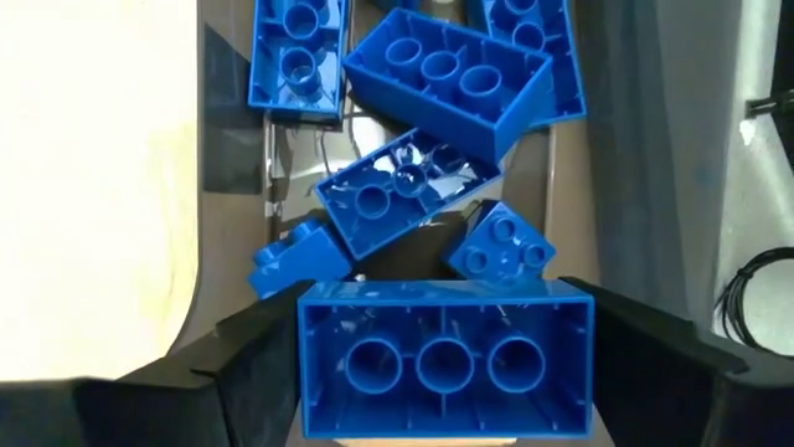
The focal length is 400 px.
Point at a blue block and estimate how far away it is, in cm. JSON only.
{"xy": [442, 359], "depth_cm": 8.8}
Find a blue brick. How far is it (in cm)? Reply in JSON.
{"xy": [390, 191], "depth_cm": 14.8}
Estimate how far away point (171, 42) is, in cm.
16.3
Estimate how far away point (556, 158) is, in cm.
17.5
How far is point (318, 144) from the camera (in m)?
0.170
